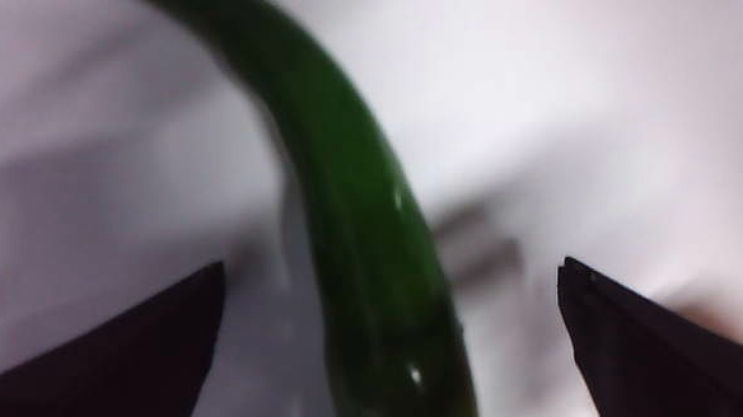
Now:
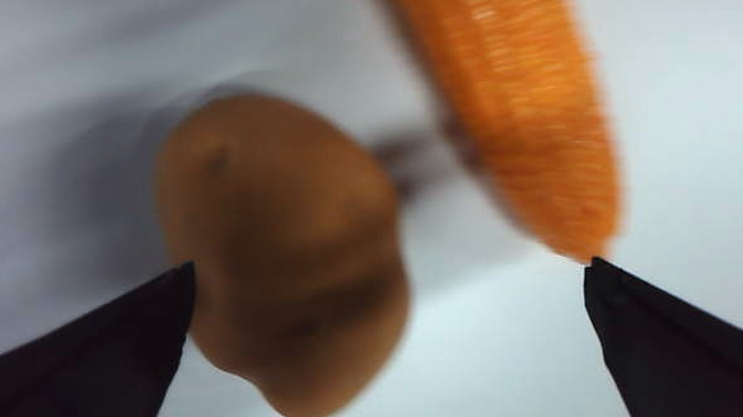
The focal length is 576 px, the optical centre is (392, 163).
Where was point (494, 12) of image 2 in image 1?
out of view
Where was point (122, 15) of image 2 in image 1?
out of view
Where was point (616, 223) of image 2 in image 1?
out of view
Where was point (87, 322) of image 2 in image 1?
on the gripper
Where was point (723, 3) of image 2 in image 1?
out of view
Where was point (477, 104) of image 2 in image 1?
out of view
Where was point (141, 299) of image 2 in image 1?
on the gripper
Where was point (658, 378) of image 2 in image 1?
on the gripper
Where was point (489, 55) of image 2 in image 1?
out of view
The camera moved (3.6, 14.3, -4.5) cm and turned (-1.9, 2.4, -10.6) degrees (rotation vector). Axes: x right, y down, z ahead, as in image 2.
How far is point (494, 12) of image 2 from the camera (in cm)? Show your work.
Same point in image 1: out of view, so can't triangulate
Depth by eye ≈ 17.4 cm
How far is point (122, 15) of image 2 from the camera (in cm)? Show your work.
Same point in image 1: out of view, so can't triangulate
Depth by eye ≈ 19.7 cm
